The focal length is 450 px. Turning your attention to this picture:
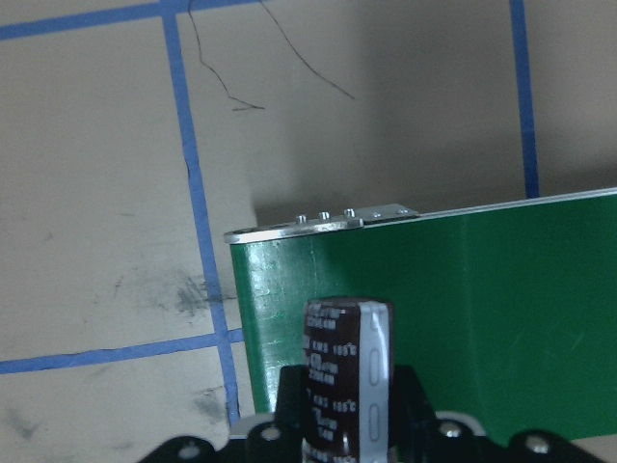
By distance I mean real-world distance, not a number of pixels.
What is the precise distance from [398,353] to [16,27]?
1.132 ft

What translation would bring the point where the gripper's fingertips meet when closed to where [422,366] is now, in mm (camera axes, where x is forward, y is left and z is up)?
(118, -57, -26)

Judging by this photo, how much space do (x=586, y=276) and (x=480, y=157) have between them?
0.108 meters

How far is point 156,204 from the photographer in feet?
1.079

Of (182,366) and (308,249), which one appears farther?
(182,366)

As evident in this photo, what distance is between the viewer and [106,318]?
33.9 centimetres

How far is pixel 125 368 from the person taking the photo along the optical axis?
344 millimetres

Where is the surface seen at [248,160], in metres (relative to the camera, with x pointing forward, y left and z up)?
(0.326, 0.047, 0.051)

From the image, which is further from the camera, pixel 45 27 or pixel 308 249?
pixel 45 27

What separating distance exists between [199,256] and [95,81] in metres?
0.145

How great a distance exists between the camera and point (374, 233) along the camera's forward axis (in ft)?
0.878

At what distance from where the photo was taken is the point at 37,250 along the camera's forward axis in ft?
1.089

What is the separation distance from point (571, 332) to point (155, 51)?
33.5 centimetres

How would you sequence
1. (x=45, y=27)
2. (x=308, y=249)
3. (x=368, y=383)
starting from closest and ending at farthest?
(x=368, y=383)
(x=308, y=249)
(x=45, y=27)

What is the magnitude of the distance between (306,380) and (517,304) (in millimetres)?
184

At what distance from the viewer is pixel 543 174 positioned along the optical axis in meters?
0.330

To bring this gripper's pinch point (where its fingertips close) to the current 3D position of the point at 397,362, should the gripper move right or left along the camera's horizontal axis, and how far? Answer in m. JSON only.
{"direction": "right", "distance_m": 0.041}

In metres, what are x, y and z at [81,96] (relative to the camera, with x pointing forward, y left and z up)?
(0.319, 0.166, 0.096)

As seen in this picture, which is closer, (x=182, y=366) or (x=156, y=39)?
(x=156, y=39)

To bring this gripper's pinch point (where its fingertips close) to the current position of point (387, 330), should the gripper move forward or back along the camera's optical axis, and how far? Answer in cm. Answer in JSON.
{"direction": "back", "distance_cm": 2.3}

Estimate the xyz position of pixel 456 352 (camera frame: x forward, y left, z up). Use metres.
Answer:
(0.278, -0.090, -0.076)

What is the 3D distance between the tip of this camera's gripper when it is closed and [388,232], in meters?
0.126

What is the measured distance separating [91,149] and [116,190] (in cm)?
3.4

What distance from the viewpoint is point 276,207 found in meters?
0.330

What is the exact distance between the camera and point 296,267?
0.884 feet

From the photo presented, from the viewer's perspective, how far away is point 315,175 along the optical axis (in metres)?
0.328

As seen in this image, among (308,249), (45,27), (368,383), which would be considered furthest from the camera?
(45,27)
